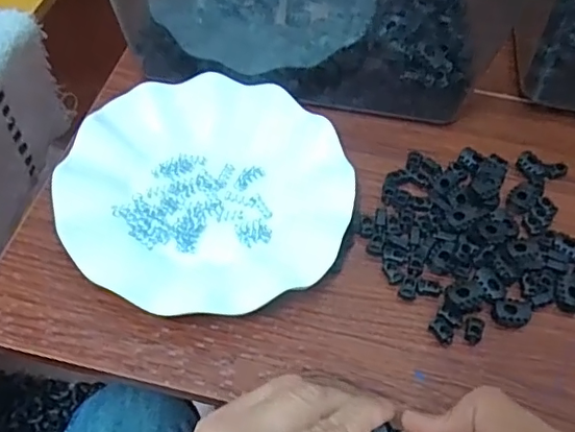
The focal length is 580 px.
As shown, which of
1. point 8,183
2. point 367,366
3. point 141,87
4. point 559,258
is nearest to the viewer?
point 367,366

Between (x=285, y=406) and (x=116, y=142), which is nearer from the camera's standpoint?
(x=285, y=406)

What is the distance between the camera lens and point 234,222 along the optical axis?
0.377 m

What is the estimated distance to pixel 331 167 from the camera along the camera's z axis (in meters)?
0.389

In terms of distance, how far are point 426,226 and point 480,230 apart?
0.111ft

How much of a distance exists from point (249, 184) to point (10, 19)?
297 mm

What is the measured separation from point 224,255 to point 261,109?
0.116 metres

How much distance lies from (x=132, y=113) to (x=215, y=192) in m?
0.084

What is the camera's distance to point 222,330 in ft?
1.130

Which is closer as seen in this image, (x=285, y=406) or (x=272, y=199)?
(x=285, y=406)

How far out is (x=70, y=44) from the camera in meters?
0.587

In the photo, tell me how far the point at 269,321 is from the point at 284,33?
0.788 ft

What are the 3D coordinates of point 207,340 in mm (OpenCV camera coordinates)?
(-47, 73, 340)

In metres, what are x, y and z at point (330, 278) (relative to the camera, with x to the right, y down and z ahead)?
(0.027, 0.039, 0.364)

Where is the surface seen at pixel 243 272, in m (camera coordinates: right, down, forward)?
(-0.027, 0.034, 0.353)

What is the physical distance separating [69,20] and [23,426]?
527 mm

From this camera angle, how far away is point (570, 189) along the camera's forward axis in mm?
408

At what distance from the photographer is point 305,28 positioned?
48.1 cm

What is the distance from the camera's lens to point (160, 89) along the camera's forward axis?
0.418 meters

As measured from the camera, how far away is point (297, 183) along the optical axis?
1.281 ft

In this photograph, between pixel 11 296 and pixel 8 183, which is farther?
pixel 8 183

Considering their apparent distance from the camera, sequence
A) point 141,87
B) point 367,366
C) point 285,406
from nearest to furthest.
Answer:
point 285,406 < point 367,366 < point 141,87

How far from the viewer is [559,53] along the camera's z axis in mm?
416
